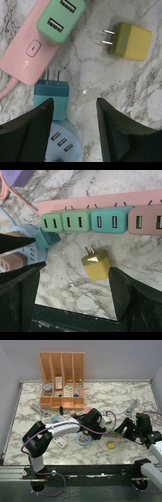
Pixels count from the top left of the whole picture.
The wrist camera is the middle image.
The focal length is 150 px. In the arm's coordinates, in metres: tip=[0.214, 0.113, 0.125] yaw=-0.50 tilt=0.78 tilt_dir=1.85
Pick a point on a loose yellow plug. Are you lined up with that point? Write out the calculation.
Loose yellow plug: pixel (96, 264)
Spot straight below the gripper: (116, 242)
Gap right in the picture ≈ -0.022 m
Gap up in the picture ≈ -0.036 m
Picture right, in the arm's axes = (cos(yaw), sin(yaw)) = (cos(-0.50), sin(-0.50)) = (0.878, -0.479)
Picture up, in the arm's axes = (-sin(yaw), cos(yaw)) = (0.479, 0.878)
Move = gap right · picture right + gap up · picture up = -0.022 · (0.878, -0.479) + (-0.036) · (0.479, 0.878) = (-0.037, -0.021) m
New position = tip + move = (0.214, 0.113) + (-0.037, -0.021) = (0.177, 0.092) m
Length of the move = √((-0.037)² + (-0.021)²) = 0.043 m
Lined up (within 0.02 m)? 0.043 ≥ 0.02, so no
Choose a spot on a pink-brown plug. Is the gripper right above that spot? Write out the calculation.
Pink-brown plug: pixel (9, 263)
Spot straight below the gripper: (116, 242)
Gap right in the picture ≈ -0.210 m
Gap up in the picture ≈ -0.064 m
Picture right, in the arm's axes = (cos(yaw), sin(yaw)) = (cos(-0.50), sin(-0.50)) = (0.878, -0.479)
Picture up, in the arm's axes = (-sin(yaw), cos(yaw)) = (0.479, 0.878)
Move = gap right · picture right + gap up · picture up = -0.210 · (0.878, -0.479) + (-0.064) · (0.479, 0.878) = (-0.215, 0.044) m
New position = tip + move = (0.214, 0.113) + (-0.215, 0.044) = (-0.001, 0.157) m
Length of the move = √((-0.215)² + 0.044²) = 0.219 m
Lined up (within 0.02 m)? 0.219 ≥ 0.02, so no
